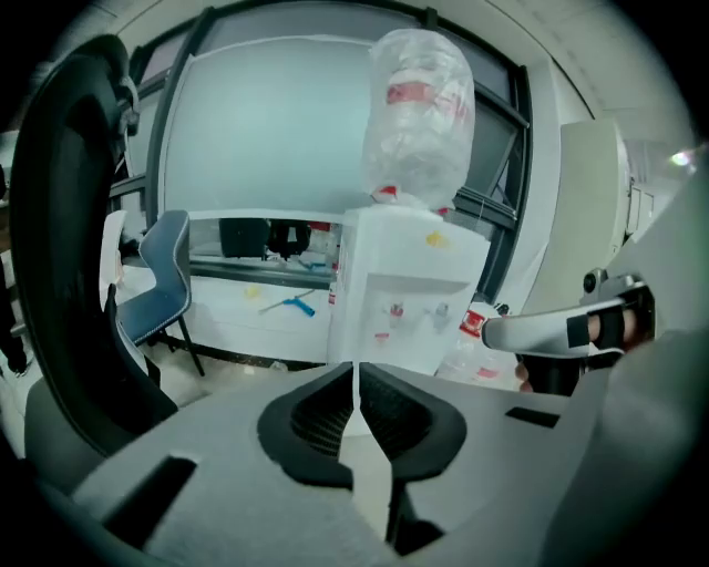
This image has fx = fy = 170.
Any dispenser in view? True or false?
True
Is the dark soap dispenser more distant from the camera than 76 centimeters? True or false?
I can't spot any dark soap dispenser.
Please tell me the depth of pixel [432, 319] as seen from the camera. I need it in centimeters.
The depth is 38.4 centimeters.
